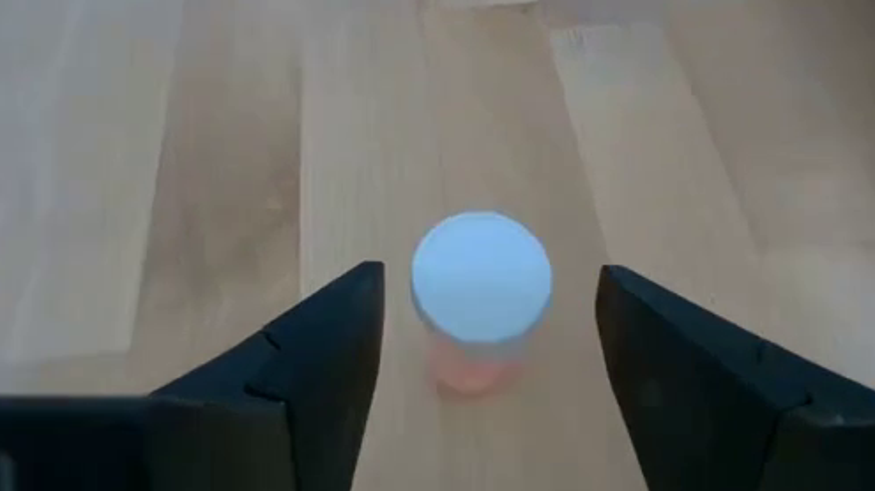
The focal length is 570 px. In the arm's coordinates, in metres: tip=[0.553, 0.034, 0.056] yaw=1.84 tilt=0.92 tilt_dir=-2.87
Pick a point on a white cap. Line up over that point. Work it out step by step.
White cap: at (481, 279)
Where the gripper would land: (494, 292)
Gap right in the image ≈ -0.002 m
Gap up in the image ≈ -0.001 m
Image right, in the arm's axes = (cos(yaw), sin(yaw)) = (cos(1.84), sin(1.84)) = (-0.266, 0.964)
Image up, in the arm's axes = (-sin(yaw), cos(yaw)) = (-0.964, -0.266)
Move = gap right × image right + gap up × image up = -0.002 × (-0.266, 0.964) + (-0.001) × (-0.964, -0.266) = (0.001, -0.002) m
Target = tip + move = (0.553, 0.034) + (0.001, -0.002) = (0.554, 0.032) m
Distance to move = √(0.001² + (-0.002)²) = 0.002 m
Lined up before the move (within 0.02 m)? 0.002 < 0.02, so yes
